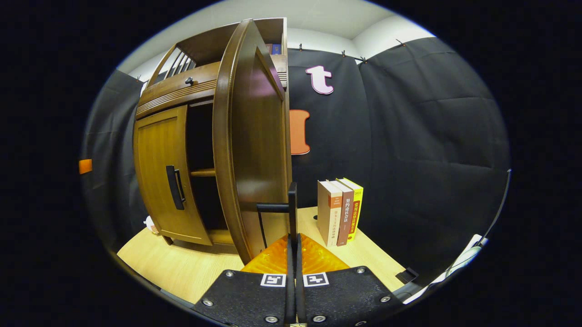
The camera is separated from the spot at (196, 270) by 23.0 cm.
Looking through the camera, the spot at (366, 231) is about 90.1 cm away.
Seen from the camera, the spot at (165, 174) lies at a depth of 25.7 cm.
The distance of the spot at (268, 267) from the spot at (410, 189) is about 87.0 cm.
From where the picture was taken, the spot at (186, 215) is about 28.1 cm away.
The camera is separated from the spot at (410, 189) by 61.5 cm.
